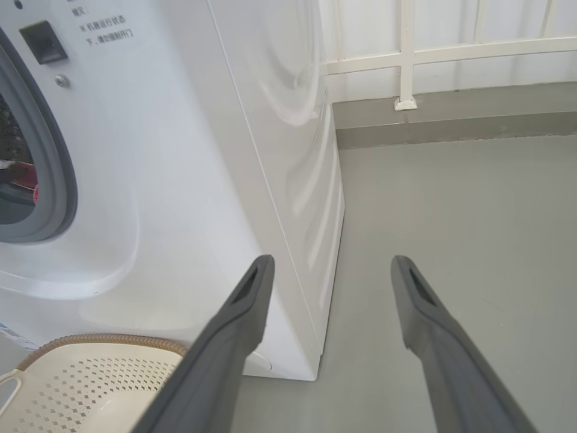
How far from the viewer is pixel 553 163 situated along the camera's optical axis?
0.747 metres

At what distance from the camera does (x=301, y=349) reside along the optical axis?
14.45 inches

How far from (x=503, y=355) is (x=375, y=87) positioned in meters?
1.009

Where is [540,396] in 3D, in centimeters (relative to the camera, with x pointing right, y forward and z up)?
(35.5, 35.0, -25.3)

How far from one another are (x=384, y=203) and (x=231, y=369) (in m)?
0.763

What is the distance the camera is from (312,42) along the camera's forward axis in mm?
470

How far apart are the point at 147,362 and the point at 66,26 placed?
43.6 centimetres

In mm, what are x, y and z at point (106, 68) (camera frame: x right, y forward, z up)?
(-103, 184, 84)

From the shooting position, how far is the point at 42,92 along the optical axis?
0.230m

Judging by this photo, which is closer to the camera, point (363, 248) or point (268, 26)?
point (268, 26)

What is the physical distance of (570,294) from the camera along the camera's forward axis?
0.452m

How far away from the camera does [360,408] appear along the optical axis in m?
0.405

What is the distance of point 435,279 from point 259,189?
1.495 feet

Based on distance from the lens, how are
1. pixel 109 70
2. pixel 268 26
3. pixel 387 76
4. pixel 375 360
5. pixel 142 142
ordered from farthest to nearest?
pixel 387 76 > pixel 375 360 > pixel 268 26 > pixel 142 142 > pixel 109 70

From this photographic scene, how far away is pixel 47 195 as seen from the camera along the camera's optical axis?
298 millimetres

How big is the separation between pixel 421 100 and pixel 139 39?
3.742ft

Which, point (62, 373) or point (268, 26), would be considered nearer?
point (268, 26)

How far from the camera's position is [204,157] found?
0.207m

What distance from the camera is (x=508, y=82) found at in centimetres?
103.6

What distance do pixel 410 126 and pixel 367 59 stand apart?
11.16 inches

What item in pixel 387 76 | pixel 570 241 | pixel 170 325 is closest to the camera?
pixel 170 325

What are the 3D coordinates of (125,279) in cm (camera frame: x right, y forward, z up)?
(-17.5, 33.2, -6.9)

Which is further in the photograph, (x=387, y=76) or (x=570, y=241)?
(x=387, y=76)
